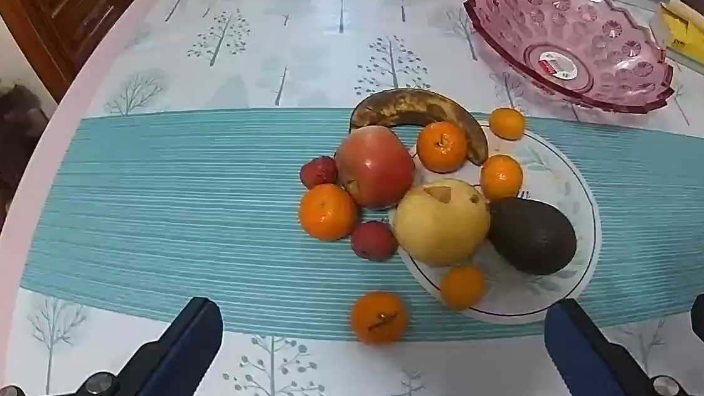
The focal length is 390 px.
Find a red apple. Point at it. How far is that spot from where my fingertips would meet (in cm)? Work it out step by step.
Where the fingertips would meet: at (377, 293), depth ≈ 13.1 cm
Red apple: at (375, 165), depth ≈ 29.1 cm
Ahead = object depth - fingertip depth = 29.1 - 13.1 = 16.0 cm
Right of the fingertips ≈ -0.2 cm
Down from the fingertips ≈ -5.5 cm
Total distance = √(ahead² + right² + down²) = √(16.0² + (-0.2)² + (-5.5)²) = 16.9 cm
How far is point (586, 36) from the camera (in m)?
0.46
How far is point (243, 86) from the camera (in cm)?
40.9
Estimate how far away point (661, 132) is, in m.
0.40
